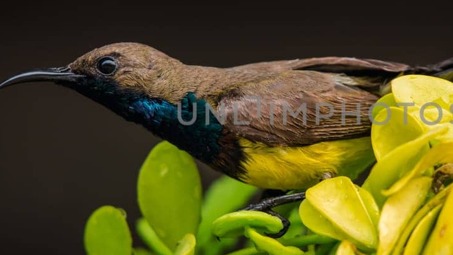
depth at the bird - 28.0 centimeters
the bird span - 10.3 centimeters
